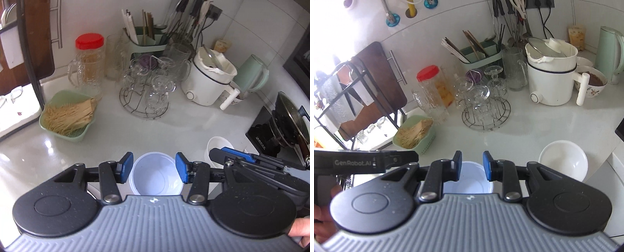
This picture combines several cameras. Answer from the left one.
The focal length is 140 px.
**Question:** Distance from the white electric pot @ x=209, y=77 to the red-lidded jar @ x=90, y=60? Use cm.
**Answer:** 38.1

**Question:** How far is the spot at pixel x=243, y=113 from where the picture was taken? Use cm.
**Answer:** 64.1

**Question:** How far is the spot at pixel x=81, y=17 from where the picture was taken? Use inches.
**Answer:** 12.4

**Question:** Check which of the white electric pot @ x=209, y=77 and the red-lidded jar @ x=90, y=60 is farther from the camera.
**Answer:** white electric pot

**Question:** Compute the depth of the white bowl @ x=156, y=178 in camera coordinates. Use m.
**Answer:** 0.347

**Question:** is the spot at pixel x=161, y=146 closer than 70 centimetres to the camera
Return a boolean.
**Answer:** True

